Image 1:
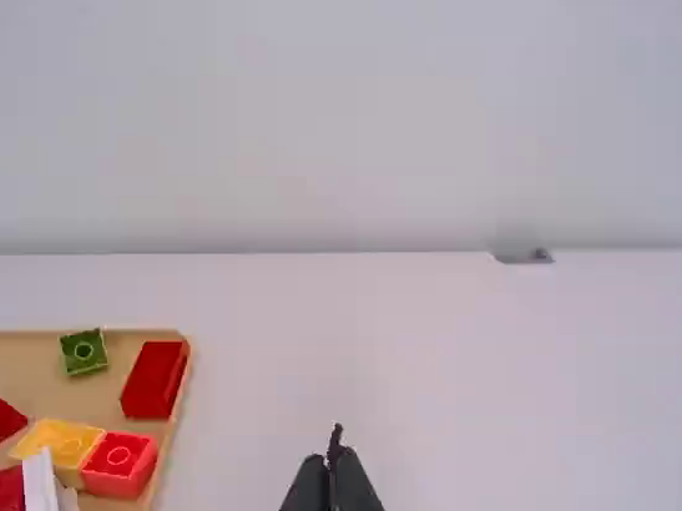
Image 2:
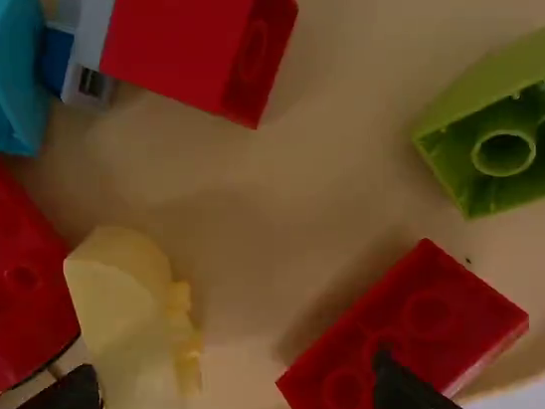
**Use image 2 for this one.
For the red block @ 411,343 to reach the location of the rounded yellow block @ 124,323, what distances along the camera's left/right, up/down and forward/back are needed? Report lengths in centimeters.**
7.5 cm left, then 0.8 cm up, then 1.3 cm back.

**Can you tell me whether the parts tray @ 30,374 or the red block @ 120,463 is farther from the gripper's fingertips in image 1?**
The parts tray.

